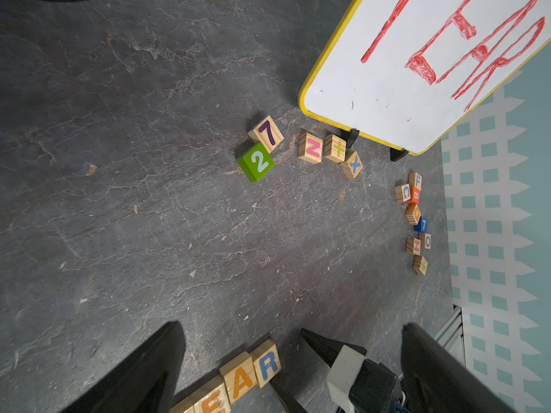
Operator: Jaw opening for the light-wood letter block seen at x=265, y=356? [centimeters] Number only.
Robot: 3
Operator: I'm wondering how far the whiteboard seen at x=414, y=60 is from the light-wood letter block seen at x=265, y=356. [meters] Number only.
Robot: 0.36
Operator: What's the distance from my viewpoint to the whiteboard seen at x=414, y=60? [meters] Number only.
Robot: 0.28
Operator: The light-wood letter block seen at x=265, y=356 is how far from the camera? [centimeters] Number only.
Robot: 25
